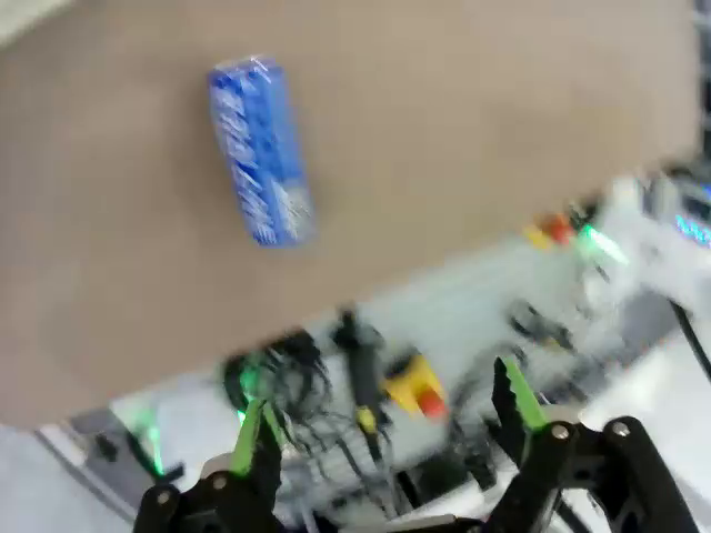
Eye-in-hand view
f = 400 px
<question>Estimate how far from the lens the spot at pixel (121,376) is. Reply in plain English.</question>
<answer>Looking through the camera, the spot at pixel (121,376) is about 13.6 inches away.</answer>
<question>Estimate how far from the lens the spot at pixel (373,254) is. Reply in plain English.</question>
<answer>Looking through the camera, the spot at pixel (373,254) is about 15.5 inches away.</answer>
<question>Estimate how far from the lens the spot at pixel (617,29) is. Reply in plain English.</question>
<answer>Looking through the camera, the spot at pixel (617,29) is about 15.2 inches away.</answer>
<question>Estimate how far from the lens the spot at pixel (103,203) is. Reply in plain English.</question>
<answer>Looking through the camera, the spot at pixel (103,203) is about 11.0 inches away.</answer>
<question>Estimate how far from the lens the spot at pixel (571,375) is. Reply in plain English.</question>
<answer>Looking through the camera, the spot at pixel (571,375) is about 35.5 inches away.</answer>
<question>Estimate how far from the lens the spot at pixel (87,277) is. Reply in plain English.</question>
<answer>Looking through the camera, the spot at pixel (87,277) is about 11.7 inches away.</answer>
